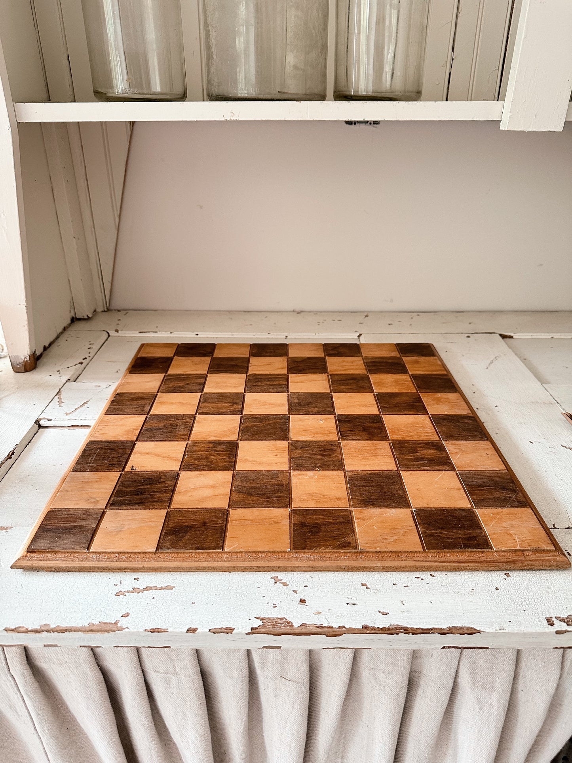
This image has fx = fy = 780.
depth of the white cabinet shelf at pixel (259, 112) Around 86.9 cm
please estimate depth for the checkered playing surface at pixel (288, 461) Around 78.3 cm
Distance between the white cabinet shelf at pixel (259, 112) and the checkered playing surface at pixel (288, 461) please Around 39.3 cm
